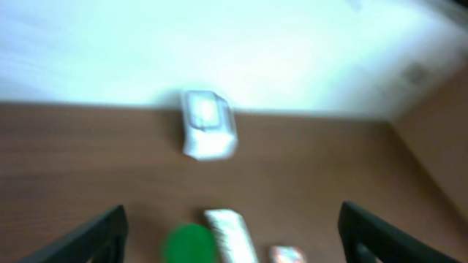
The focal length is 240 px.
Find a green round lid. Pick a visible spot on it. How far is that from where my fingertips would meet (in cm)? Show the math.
Where the fingertips would meet: pixel (232, 215), depth: about 9.5 cm
Green round lid: pixel (191, 245), depth: about 31.7 cm
Ahead = object depth - fingertip depth = 31.7 - 9.5 = 22.2 cm
Right of the fingertips: about -5.7 cm
Down from the fingertips: about 11.9 cm
Total distance = sqrt(ahead^2 + right^2 + down^2) = sqrt(22.2^2 + (-5.7)^2 + 11.9^2) = 25.8 cm
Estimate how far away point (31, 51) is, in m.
0.37
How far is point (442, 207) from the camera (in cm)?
73.7
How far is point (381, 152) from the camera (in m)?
0.79
